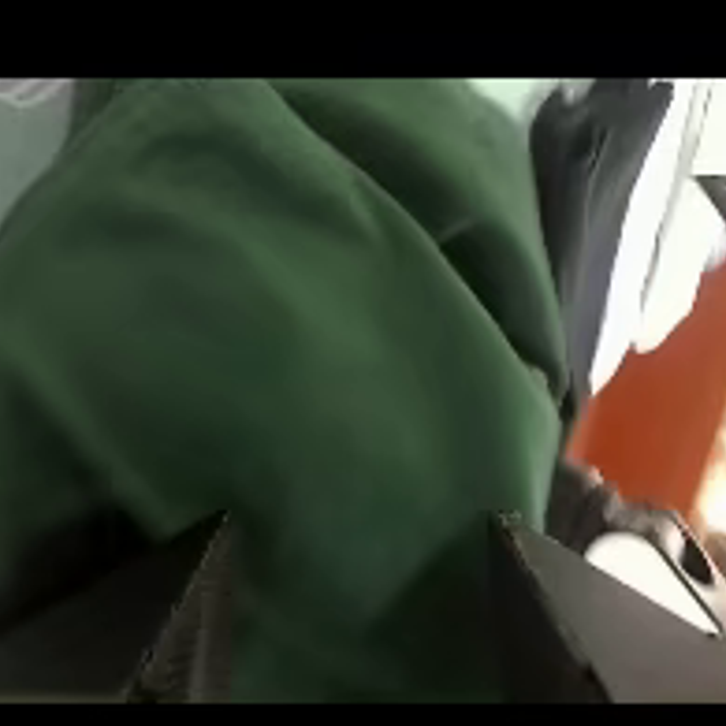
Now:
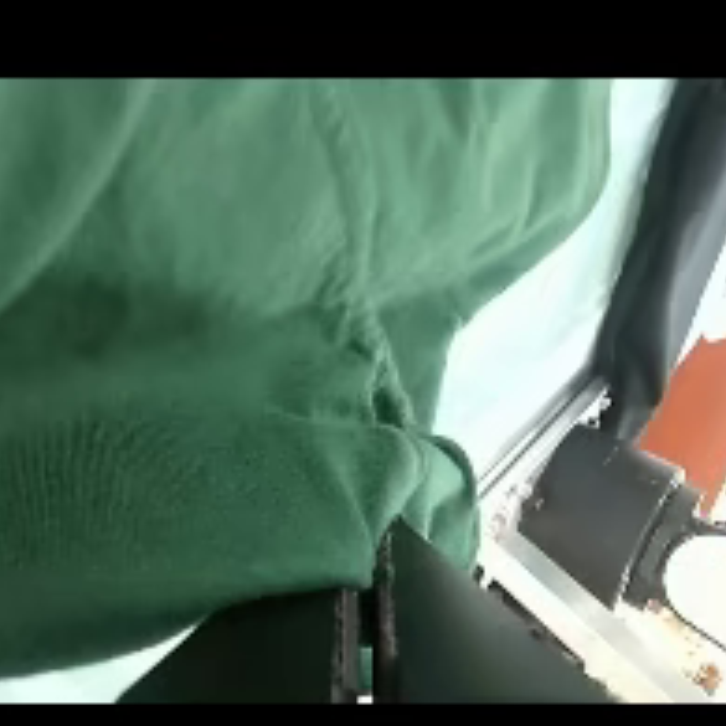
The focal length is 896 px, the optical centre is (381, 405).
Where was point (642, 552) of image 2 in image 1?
[563, 545]
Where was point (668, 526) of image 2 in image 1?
[581, 519]
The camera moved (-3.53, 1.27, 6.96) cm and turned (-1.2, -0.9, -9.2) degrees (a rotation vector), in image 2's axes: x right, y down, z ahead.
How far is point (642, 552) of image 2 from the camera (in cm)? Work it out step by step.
Same point in image 1: (563, 545)
Lens distortion: small
Without the rotation = (563, 545) rotated by (1.2, 0.9, 9.2) degrees = (554, 555)
Disparity in x = 554 - 642 = -88 px
Pixels from centre = 554 - 381 = 173 px
Depth = (focal length * move right - pixels from centre * move ahead) / disparity = (896 * (-3.53) - 173 * 6.96) / (-88) = (-3162.88 - 1204.08) / (-88) = -4366.96 / (-88) = 49.6 cm
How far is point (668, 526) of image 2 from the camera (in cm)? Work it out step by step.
Same point in image 1: (581, 519)
Lens distortion: small
Without the rotation = (581, 519) rotated by (1.2, 0.9, 9.2) degrees = (576, 532)
Disparity in x = 576 - 668 = -92 px
Pixels from centre = 576 - 381 = 195 px
Depth = (focal length * move right - pixels from centre * move ahead) / disparity = (896 * (-3.53) - 195 * 6.96) / (-92) = (-3162.88 - 1357.2) / (-92) = -4520.08 / (-92) = 49.1 cm
